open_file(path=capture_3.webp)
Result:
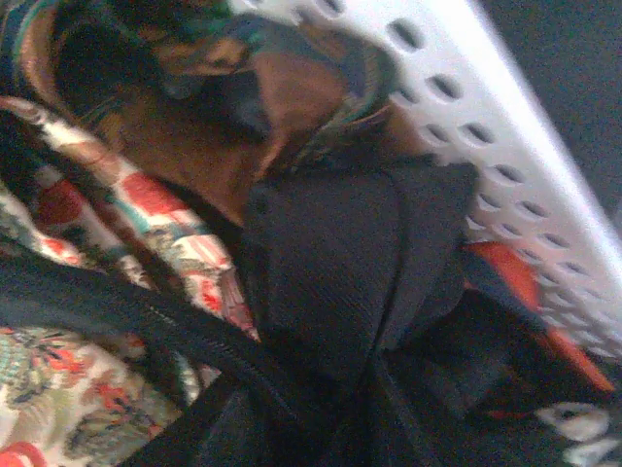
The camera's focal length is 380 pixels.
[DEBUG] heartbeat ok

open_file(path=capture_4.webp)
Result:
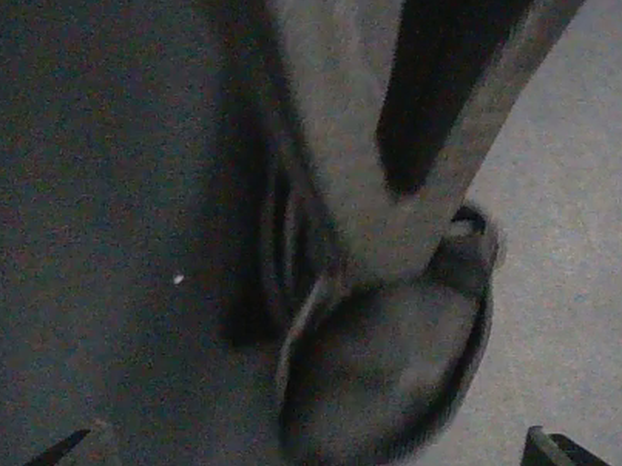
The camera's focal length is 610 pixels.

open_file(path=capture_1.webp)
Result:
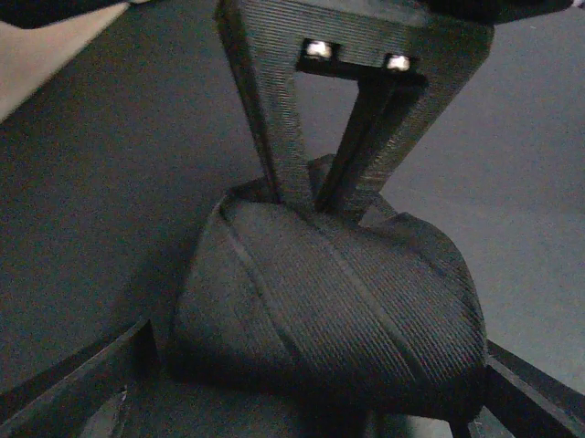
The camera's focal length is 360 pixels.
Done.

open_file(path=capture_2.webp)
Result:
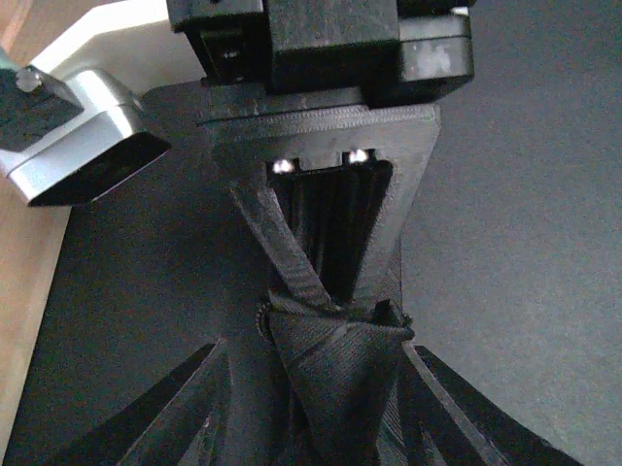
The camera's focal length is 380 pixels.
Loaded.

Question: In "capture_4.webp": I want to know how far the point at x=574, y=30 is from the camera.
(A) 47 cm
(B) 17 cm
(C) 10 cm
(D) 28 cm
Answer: B

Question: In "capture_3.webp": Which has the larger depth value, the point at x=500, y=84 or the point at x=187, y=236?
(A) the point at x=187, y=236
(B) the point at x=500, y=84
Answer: A

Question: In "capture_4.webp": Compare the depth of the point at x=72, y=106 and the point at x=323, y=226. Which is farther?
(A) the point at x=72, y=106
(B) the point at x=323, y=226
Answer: A

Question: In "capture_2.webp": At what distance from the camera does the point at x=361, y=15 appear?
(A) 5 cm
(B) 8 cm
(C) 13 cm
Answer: B

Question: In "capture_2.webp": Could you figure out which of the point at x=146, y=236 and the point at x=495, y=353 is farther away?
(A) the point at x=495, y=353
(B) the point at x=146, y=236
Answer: B

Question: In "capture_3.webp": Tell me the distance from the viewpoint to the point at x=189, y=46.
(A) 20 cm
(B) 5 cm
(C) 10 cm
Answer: C

